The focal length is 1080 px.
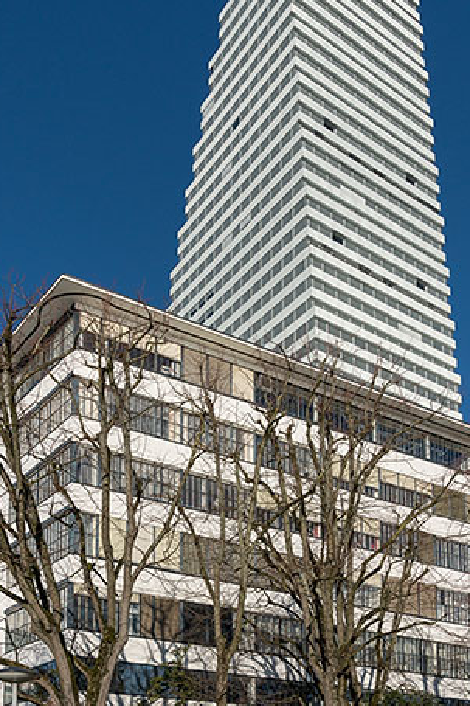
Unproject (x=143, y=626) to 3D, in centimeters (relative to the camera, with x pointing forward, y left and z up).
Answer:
(4599, 392, -1170)

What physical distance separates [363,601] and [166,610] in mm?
13019

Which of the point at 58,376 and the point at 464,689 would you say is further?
the point at 464,689

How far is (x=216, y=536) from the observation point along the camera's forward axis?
49894mm

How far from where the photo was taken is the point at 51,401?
163 ft

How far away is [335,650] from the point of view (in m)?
39.3

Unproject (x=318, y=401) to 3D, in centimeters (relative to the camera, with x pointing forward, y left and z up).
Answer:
(5588, -432, -249)

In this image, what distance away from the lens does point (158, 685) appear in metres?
44.6

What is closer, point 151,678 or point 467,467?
point 151,678

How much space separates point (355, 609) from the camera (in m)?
55.3

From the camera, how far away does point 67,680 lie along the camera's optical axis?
3182cm

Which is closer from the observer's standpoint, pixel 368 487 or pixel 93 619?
pixel 93 619

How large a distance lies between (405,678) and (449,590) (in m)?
6.55

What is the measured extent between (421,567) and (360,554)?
16.4ft

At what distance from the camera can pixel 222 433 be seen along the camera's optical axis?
52264mm

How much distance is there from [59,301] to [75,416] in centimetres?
533

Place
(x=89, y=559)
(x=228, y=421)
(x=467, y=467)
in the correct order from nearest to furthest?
1. (x=89, y=559)
2. (x=228, y=421)
3. (x=467, y=467)

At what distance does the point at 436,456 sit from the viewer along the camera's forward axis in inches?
2462

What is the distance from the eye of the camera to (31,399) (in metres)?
52.3

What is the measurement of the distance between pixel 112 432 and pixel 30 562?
15211 millimetres

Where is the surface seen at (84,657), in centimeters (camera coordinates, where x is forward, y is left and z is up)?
(4401, 618, -1249)

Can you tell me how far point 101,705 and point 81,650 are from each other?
11.6 metres

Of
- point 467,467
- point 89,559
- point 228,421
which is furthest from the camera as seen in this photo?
point 467,467
